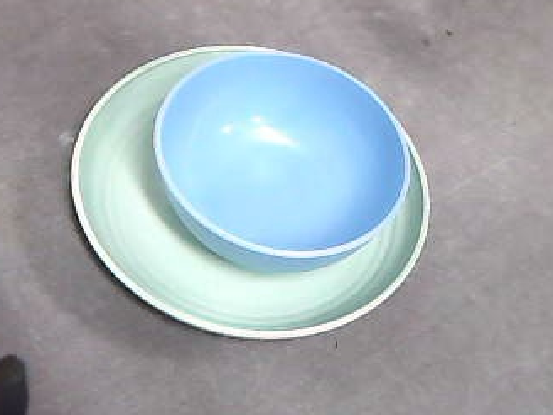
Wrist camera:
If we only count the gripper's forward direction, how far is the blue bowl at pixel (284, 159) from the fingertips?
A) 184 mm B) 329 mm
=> B
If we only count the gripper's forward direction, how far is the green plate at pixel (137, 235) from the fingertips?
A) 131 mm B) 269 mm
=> B
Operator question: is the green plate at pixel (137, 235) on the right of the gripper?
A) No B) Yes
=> A
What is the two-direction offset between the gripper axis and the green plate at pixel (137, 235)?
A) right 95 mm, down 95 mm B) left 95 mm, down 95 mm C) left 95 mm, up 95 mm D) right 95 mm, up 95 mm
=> B
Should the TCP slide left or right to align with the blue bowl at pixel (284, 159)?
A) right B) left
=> B
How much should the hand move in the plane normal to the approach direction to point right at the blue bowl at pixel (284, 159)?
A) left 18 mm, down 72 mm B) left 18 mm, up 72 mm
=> A
